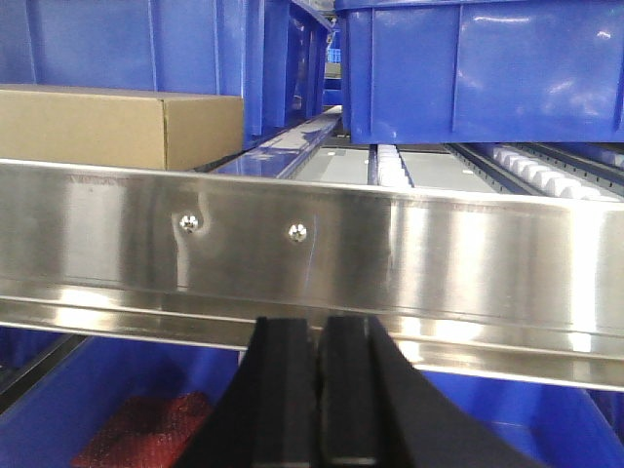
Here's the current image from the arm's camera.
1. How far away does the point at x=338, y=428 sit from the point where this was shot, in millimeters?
about 77 millimeters
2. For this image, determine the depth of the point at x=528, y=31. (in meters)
about 0.551 meters
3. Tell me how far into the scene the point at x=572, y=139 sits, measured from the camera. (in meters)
about 0.593 meters
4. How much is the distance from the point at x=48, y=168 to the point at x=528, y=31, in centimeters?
about 52.0 centimeters
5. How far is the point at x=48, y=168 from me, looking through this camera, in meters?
about 0.245 meters
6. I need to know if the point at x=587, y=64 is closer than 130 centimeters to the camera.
yep
